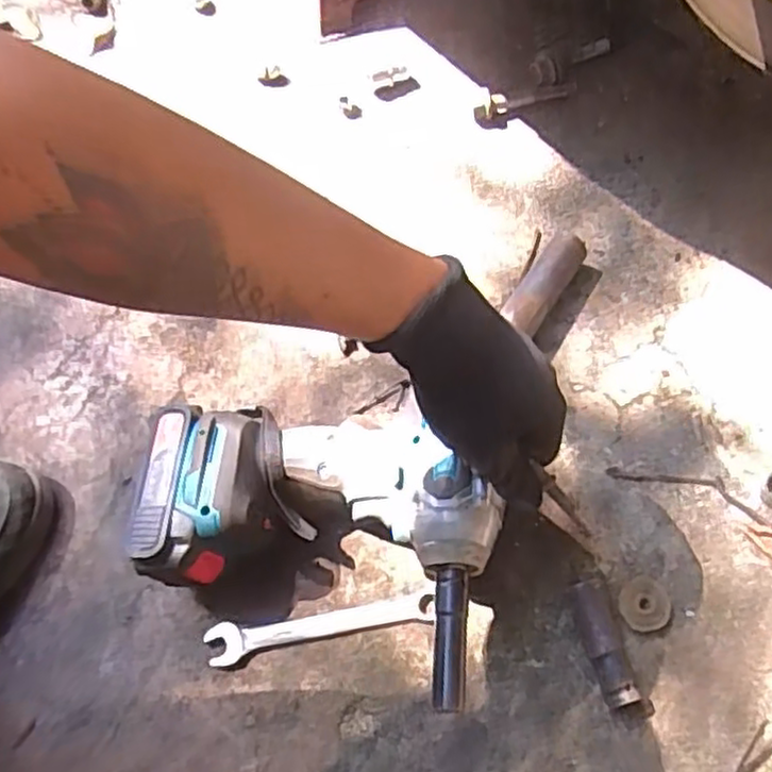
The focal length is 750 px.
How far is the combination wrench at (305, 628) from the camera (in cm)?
51.1
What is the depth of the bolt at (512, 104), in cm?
70.1
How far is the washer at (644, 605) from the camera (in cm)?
51.0
